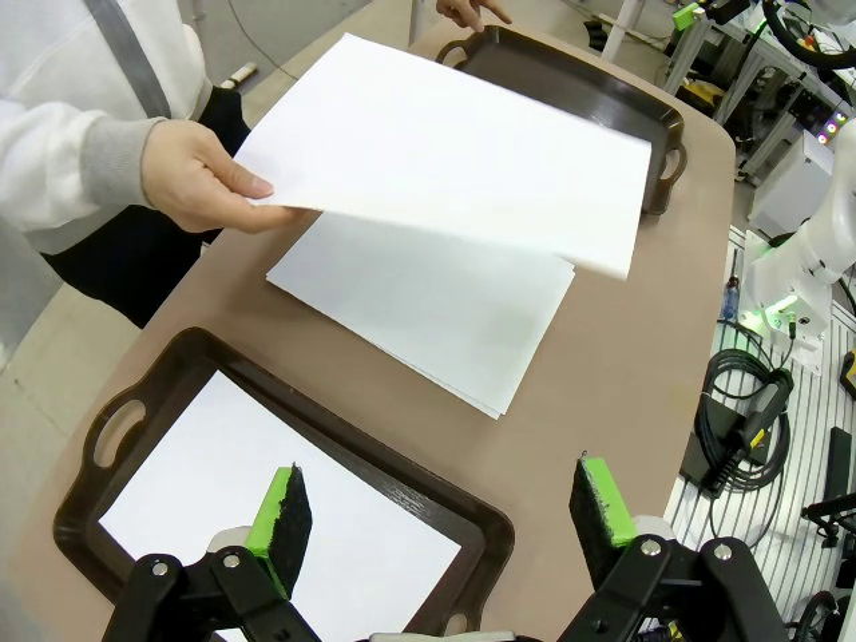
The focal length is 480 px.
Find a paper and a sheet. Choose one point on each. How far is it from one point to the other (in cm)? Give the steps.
Paper: at (391, 137), depth: about 37.4 cm
Sheet: at (462, 308), depth: about 52.9 cm
Difference across the image: about 15.2 cm
Depth difference = 52.9 - 37.4 = 15.5 cm
Distance = sqrt(difference across the image^2 + depth difference^2) = sqrt(15.2^2 + 15.5^2) = 21.7 cm
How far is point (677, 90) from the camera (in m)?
1.778
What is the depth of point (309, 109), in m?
0.381
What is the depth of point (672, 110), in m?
0.697
